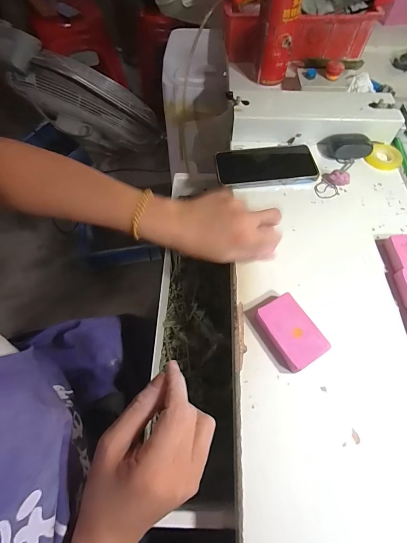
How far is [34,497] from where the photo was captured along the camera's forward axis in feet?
0.689

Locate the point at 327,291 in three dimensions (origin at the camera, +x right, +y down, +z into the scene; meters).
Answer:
(0.147, 0.022, 0.346)

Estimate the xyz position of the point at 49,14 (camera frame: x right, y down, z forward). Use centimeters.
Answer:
(-65.2, -108.9, 114.5)

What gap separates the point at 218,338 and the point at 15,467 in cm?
24.3

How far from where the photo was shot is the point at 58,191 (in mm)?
294

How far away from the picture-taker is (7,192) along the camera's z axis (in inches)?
11.09

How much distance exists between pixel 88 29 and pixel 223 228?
147.3 cm

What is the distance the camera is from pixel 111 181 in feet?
0.996

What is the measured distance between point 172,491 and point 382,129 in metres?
0.514

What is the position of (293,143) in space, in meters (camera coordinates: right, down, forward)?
(0.140, -0.202, 0.437)

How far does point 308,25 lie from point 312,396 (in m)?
0.613

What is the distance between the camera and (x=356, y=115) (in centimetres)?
41.2

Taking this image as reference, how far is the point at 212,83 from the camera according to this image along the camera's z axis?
641 millimetres

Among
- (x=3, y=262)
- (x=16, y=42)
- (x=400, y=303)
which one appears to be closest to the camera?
(x=400, y=303)

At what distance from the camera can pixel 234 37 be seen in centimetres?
52.4

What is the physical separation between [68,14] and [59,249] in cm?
100.1

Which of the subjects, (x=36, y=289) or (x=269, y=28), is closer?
(x=269, y=28)

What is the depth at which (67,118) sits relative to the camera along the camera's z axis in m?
1.039

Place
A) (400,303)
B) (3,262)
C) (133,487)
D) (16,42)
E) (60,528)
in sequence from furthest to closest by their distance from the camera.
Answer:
(3,262) > (16,42) > (400,303) > (60,528) > (133,487)

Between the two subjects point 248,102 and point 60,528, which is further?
point 248,102

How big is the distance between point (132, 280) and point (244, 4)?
3.055ft

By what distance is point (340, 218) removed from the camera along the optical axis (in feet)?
1.265
